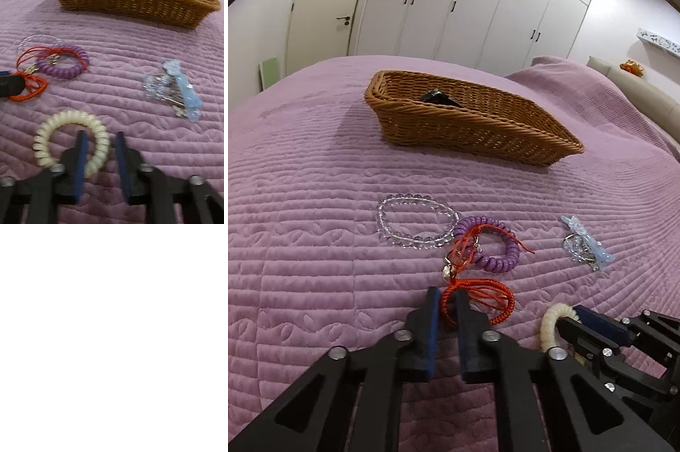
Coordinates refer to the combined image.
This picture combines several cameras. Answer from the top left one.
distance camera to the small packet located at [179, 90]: 14.2 cm
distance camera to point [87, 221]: 9.0 cm
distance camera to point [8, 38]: 19.4 cm
